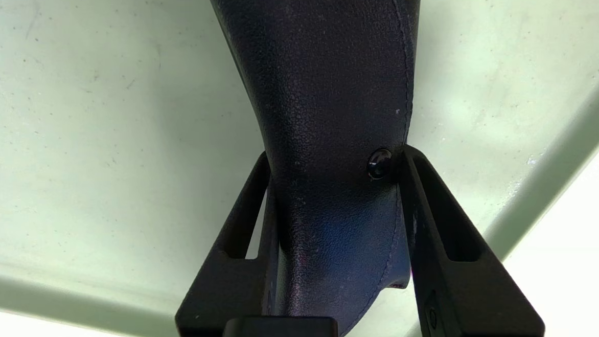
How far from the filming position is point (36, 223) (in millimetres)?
147

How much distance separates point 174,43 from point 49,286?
0.453 feet

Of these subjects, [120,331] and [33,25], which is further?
[120,331]

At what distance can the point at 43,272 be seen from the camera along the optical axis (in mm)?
160

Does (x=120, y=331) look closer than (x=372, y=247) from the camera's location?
No

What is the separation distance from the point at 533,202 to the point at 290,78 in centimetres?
12.4

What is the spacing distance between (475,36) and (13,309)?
0.232 metres

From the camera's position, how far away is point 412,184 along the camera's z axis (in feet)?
0.339

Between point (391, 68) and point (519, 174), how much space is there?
3.30 inches

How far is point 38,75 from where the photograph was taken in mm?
118

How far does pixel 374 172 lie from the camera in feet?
0.352

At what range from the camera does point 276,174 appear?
0.338ft

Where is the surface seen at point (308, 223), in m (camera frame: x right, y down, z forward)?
(0.003, 0.018, 0.106)

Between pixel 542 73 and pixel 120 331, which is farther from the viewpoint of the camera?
pixel 120 331

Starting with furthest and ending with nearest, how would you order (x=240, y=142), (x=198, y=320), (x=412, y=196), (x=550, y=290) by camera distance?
(x=550, y=290) → (x=240, y=142) → (x=412, y=196) → (x=198, y=320)

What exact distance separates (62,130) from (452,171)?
154 mm

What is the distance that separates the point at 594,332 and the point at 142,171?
0.257 metres

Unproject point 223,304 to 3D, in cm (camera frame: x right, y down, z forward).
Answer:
(-1.7, 3.0, 7.4)

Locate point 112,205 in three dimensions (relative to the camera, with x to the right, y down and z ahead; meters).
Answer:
(-0.079, 0.016, 0.143)

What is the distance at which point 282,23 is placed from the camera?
82 mm

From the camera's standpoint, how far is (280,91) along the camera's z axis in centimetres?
8.9

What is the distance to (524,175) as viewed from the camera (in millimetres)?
136

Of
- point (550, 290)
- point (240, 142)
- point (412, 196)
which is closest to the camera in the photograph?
point (412, 196)
